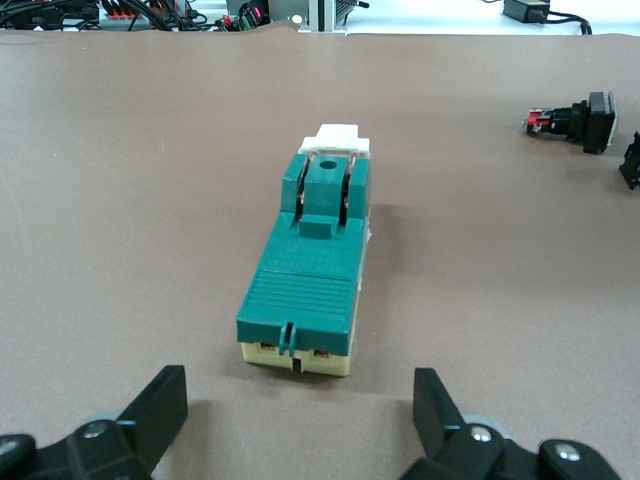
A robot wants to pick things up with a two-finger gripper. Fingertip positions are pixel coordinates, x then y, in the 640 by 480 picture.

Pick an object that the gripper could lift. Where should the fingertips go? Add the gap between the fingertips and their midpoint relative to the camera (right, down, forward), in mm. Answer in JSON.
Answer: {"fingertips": [[259, 234], [385, 247]], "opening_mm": 65, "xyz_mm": [-1, -2, 199]}

